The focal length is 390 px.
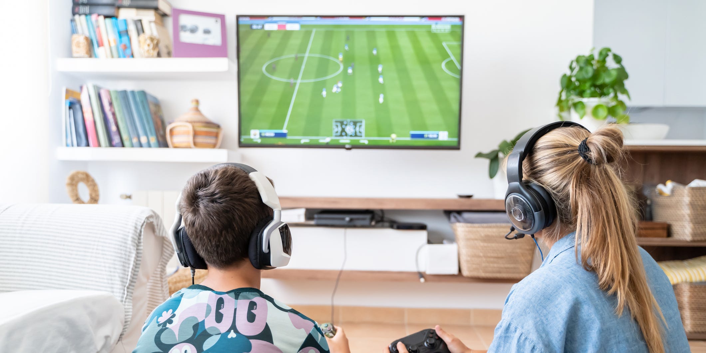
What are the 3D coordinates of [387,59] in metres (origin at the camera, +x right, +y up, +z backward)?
(0.19, 0.65, -2.16)

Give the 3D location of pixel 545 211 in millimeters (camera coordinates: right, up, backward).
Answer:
(371, -68, -748)

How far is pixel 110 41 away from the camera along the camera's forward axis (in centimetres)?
218

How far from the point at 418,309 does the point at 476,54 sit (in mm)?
1593

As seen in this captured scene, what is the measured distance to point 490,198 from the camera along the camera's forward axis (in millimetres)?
2236

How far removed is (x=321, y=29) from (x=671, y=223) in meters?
2.16

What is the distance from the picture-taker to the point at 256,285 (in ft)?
2.92

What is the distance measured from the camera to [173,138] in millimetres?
2168

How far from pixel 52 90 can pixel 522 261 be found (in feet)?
8.99

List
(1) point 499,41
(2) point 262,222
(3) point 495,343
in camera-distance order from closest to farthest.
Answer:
1. (3) point 495,343
2. (2) point 262,222
3. (1) point 499,41

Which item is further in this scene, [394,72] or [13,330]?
[394,72]

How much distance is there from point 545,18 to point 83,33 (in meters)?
2.70

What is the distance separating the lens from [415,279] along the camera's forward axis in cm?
209

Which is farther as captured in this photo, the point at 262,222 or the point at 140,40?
the point at 140,40

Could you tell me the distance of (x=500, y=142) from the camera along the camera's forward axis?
237cm

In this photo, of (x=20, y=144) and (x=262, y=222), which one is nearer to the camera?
(x=262, y=222)

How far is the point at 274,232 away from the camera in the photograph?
818 millimetres

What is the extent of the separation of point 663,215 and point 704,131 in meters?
0.75

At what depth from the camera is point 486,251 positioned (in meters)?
2.03

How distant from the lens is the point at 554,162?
744 mm

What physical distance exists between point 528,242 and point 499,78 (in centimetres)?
99

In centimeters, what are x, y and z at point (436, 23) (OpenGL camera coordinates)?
(46, 84, -212)

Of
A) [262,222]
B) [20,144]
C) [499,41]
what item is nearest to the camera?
[262,222]
